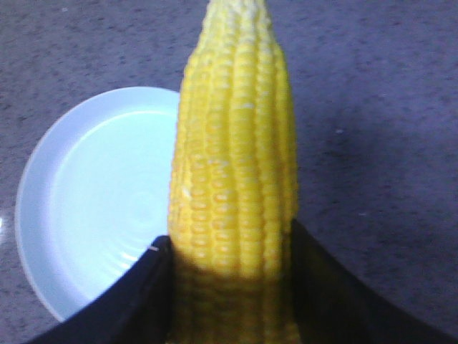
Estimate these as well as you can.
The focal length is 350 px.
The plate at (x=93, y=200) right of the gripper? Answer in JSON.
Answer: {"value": false}
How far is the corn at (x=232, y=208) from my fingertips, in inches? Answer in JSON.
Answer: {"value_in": 1.0}
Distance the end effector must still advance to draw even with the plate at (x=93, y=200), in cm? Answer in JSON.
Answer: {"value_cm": 14.9}
